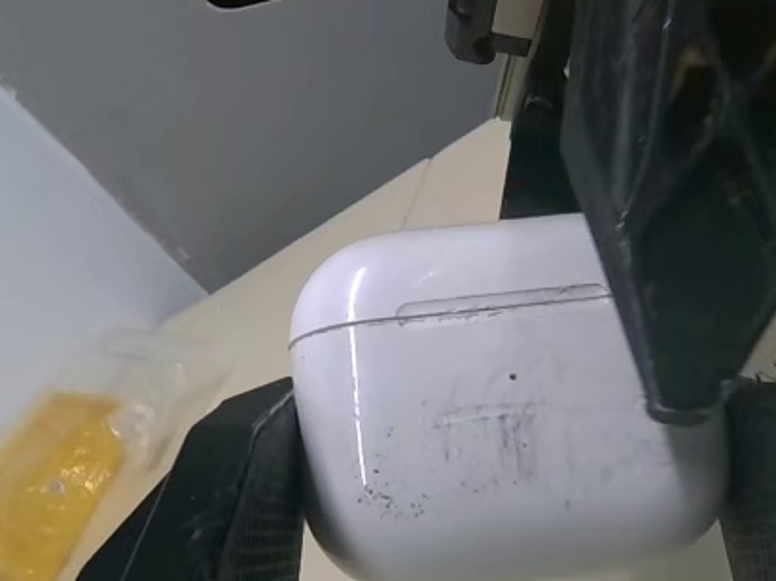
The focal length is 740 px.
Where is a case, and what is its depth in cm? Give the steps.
Pixel: (506, 411)
Endpoints: (486, 224), (528, 579)
Size in pixels = √((528 - 486)² + (579 - 224)²) = 357 px
Real size ≈ 4.3 cm
Depth = focal length · real size / size in pixels = 740 · 4.3 / 357 = 8.9 cm
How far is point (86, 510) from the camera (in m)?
0.476
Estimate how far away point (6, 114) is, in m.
0.799
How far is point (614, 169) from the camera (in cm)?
6.6
